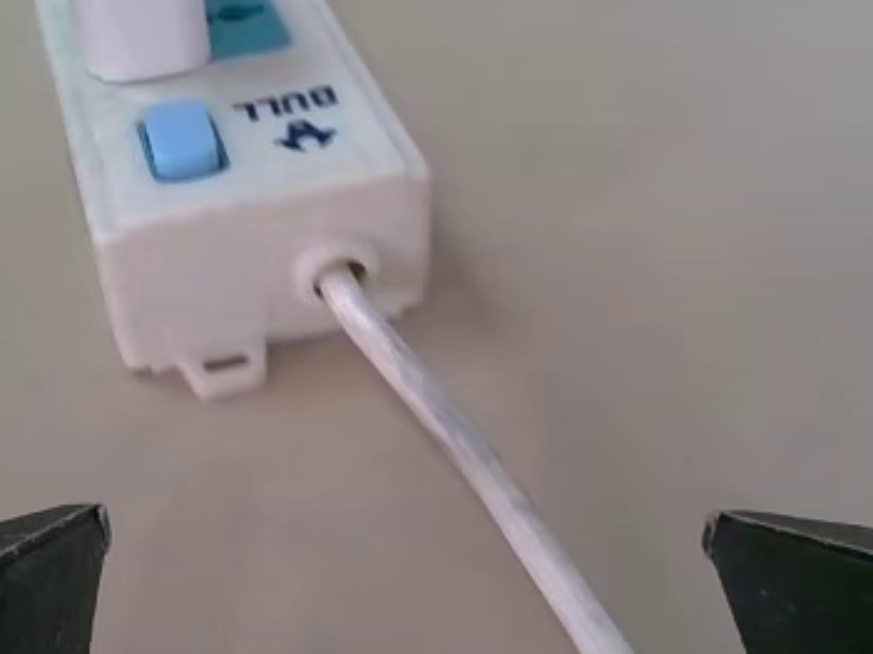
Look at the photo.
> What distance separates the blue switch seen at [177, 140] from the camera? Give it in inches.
6.6in
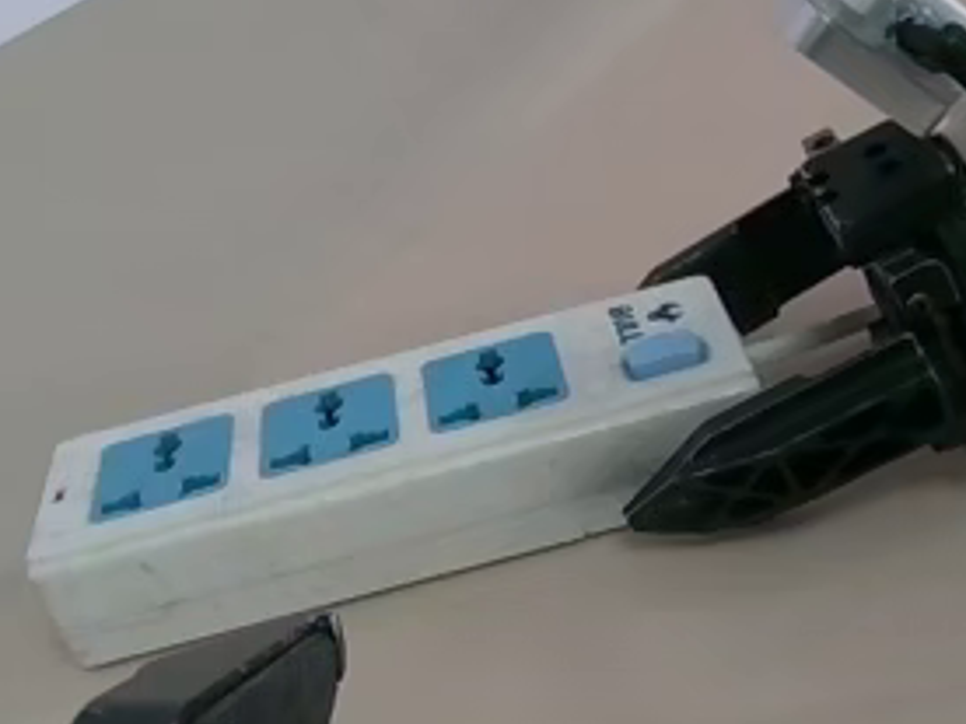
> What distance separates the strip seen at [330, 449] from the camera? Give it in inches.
13.1in
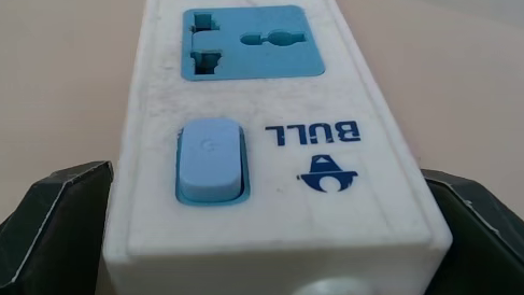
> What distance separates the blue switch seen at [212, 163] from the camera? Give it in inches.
2.8in
